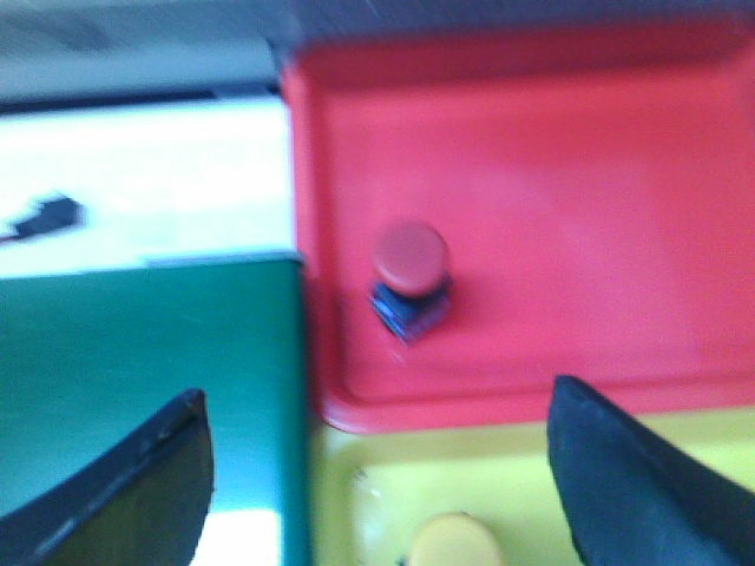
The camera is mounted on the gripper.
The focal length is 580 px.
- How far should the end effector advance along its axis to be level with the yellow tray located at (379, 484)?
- about 15.3 centimeters
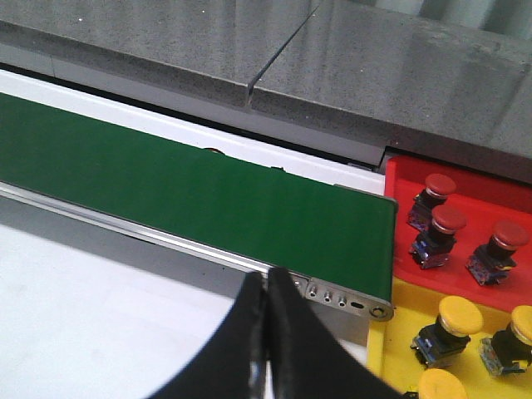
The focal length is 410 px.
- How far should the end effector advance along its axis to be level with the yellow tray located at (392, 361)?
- about 22.4 centimeters
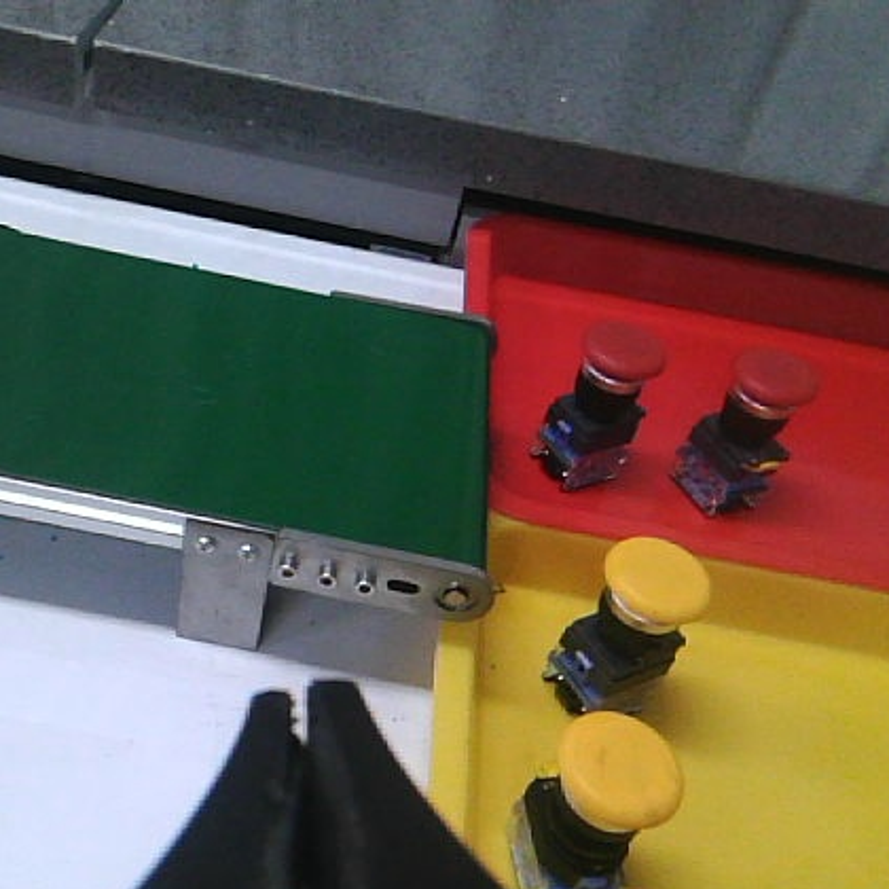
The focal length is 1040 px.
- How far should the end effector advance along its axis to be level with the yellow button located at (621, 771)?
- about 16.4 centimeters
